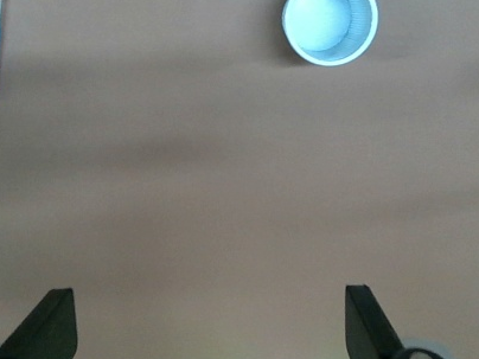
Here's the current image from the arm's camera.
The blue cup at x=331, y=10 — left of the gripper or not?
No
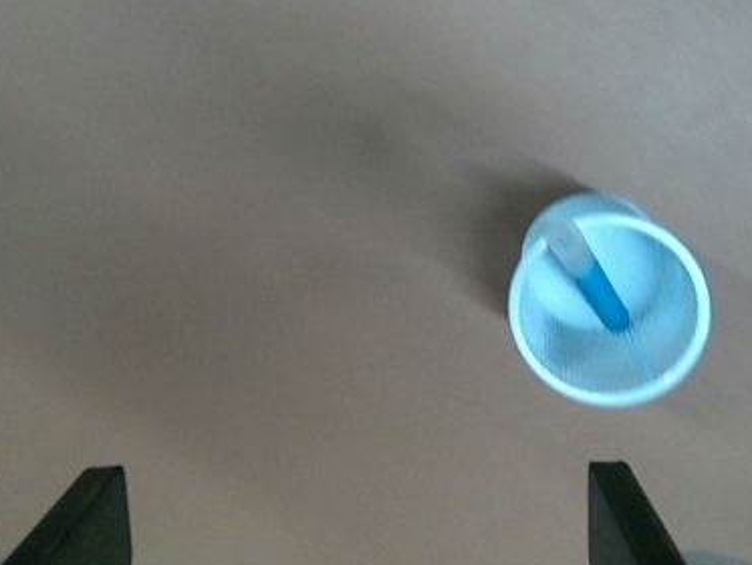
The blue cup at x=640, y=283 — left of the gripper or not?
No
